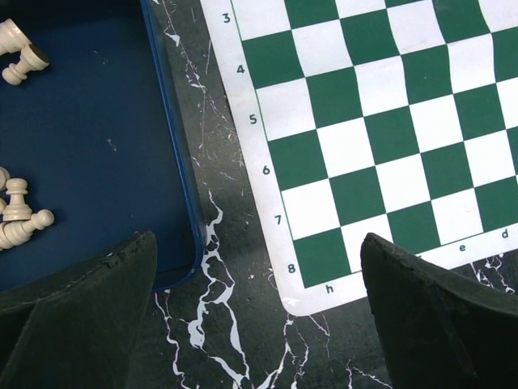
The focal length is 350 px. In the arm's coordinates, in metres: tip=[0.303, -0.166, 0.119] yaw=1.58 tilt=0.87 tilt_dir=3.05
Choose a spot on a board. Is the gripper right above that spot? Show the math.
Board: pixel (422, 109)
Spot straight below the gripper: (242, 220)
Gap right in the image: about 0.136 m
Gap up in the image: about 0.084 m
Image right, in the arm's axes = (cos(yaw), sin(yaw)) = (cos(1.58), sin(1.58)) = (-0.009, 1.000)
Image up, in the arm's axes = (-sin(yaw), cos(yaw)) = (-1.000, -0.009)
Move = gap right * image right + gap up * image up = 0.136 * (-0.009, 1.000) + 0.084 * (-1.000, -0.009) = (-0.085, 0.135) m
New position = tip + move = (0.303, -0.166) + (-0.085, 0.135) = (0.218, -0.031) m
Distance to move = sqrt((-0.085)^2 + 0.135^2) = 0.160 m
Lined up (within 0.02 m)? 0.160 >= 0.02, so no
